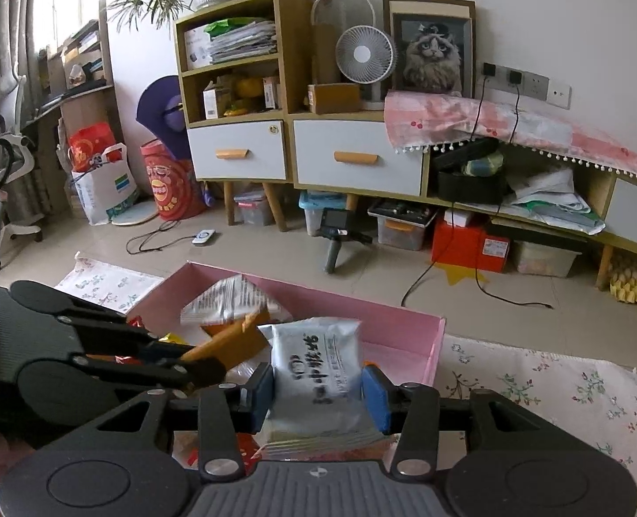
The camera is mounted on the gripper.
what is distance of the floral cloth at x=539, y=378 to the camera
Answer: 0.216m.
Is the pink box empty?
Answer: No, it holds packets.
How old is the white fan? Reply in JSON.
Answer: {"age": null, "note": "The fan's age can't be told from the photo."}
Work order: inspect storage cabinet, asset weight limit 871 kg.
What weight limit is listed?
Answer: 871 kg
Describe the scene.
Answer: A black gripper holds a white packet over a pink box of wrapped items on the floor. Behind it is a long, low wooden cabinet with white drawers, with a fan and a framed cat picture on top. Plastic bins, bags and cables are scattered around the tiled floor.
depth of the surface at x=334, y=189
Answer: 0.940m.
